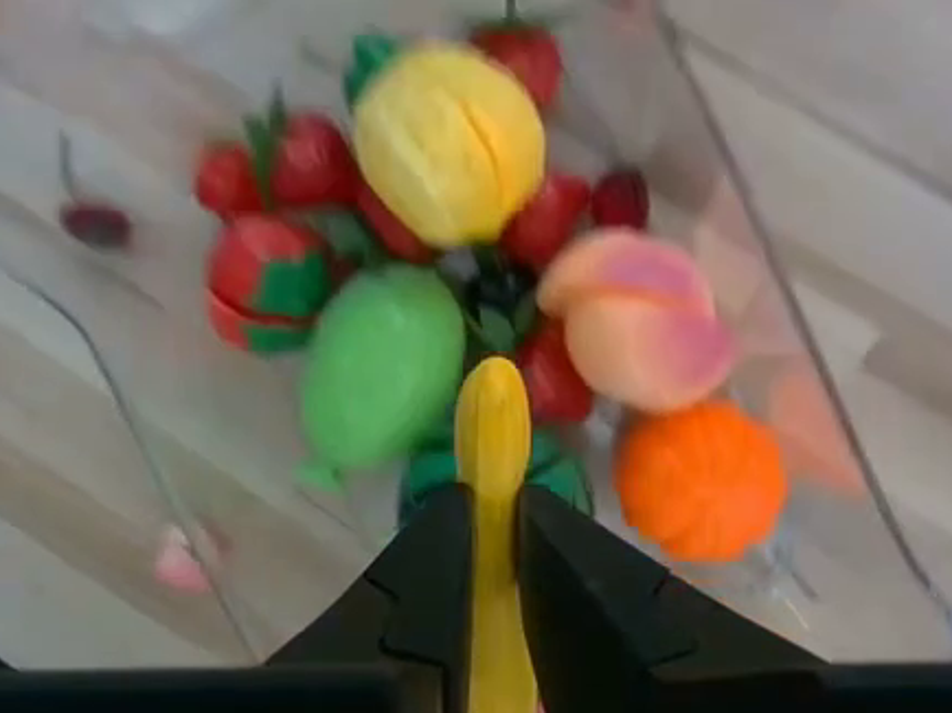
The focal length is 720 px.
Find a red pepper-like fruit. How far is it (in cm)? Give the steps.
Location: (560, 393)
Endpoints: (532, 337), (571, 423)
Size in pixels = sqrt((571 - 532)^2 + (423 - 337)^2) = 94 px
Real size: about 3.0 cm
Distance = focal length * real size / size in pixels = 720 * 3.0 / 94 = 23.0 cm
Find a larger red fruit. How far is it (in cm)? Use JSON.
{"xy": [520, 44], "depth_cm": 21.3}
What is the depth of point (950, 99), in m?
0.221
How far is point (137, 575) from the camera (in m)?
0.304
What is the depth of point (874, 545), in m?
0.247
